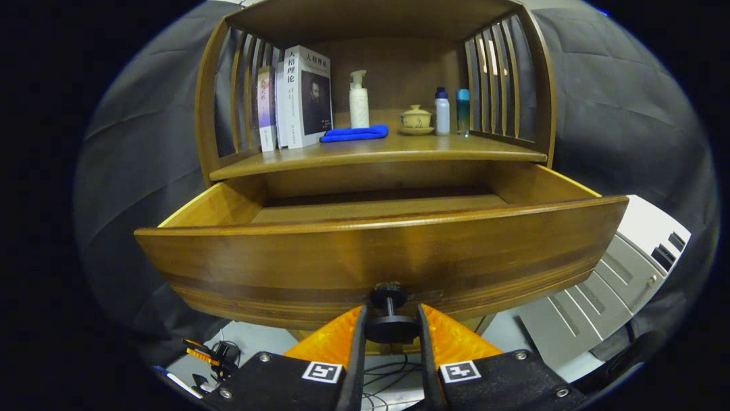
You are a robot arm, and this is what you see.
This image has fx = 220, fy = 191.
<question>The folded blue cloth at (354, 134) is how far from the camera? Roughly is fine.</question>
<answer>about 0.44 m</answer>
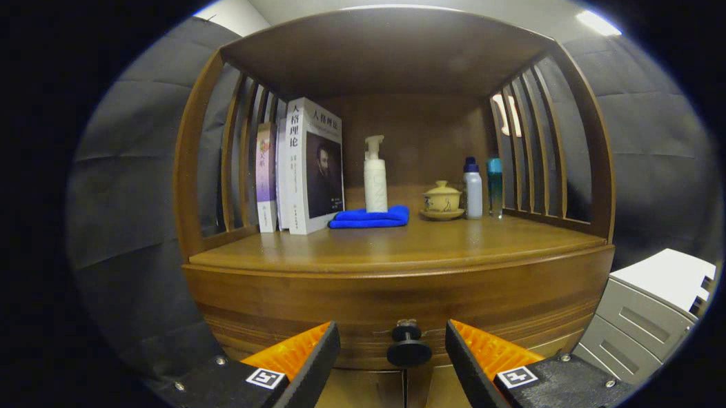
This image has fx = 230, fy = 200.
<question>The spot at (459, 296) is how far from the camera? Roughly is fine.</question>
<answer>about 0.17 m</answer>
